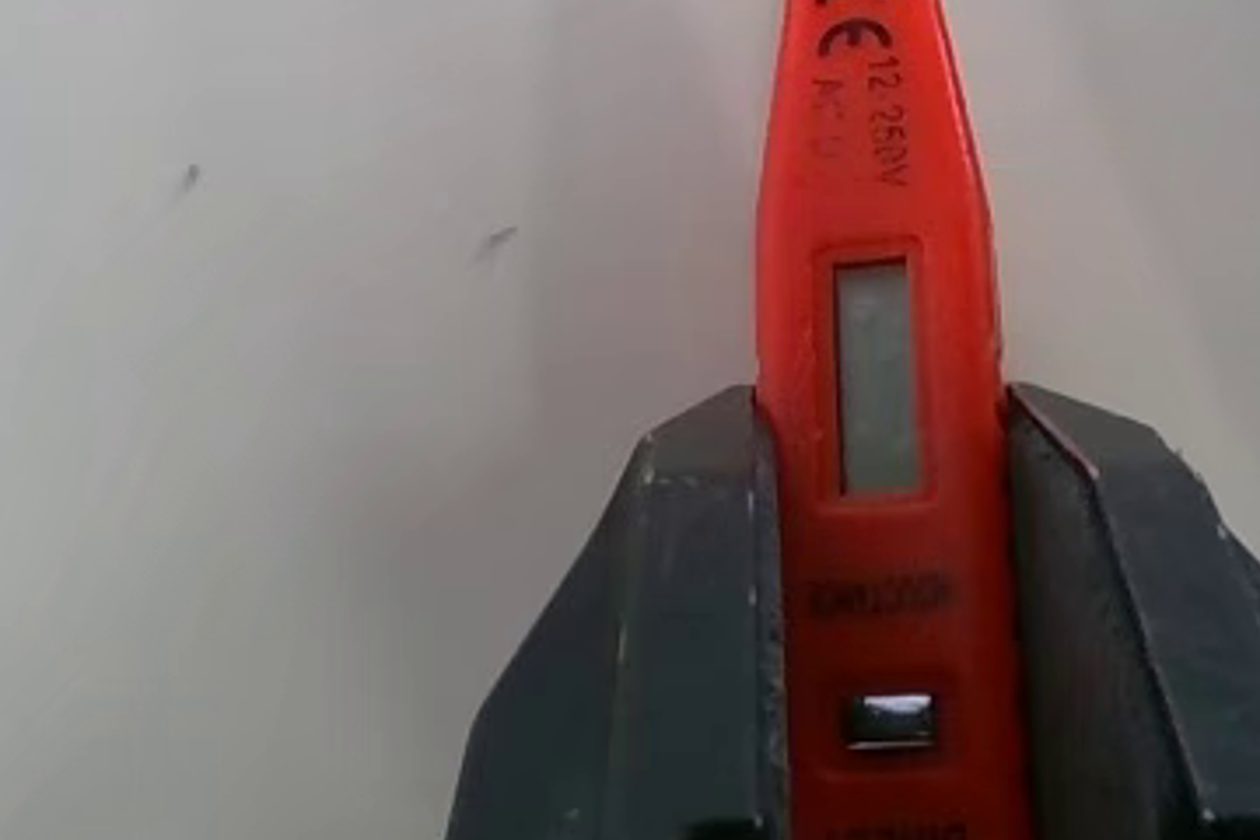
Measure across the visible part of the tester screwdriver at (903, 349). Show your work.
True span: about 1.6 cm
Edges: (762, 356), (1000, 345)
Span in pixels = sqrt((1000 - 762)^2 + (356 - 345)^2) = 238 px
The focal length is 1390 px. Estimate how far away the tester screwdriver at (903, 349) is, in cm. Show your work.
Depth = focal length * true span / span in pixels = 1390 * 1.6 / 238 = 9.3 cm
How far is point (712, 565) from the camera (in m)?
0.07
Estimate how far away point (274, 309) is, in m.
0.11
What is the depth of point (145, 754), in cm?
9.7
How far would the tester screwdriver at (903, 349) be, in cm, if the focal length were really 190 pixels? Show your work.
Depth = focal length * true span / span in pixels = 190 * 1.6 / 238 = 1.3 cm
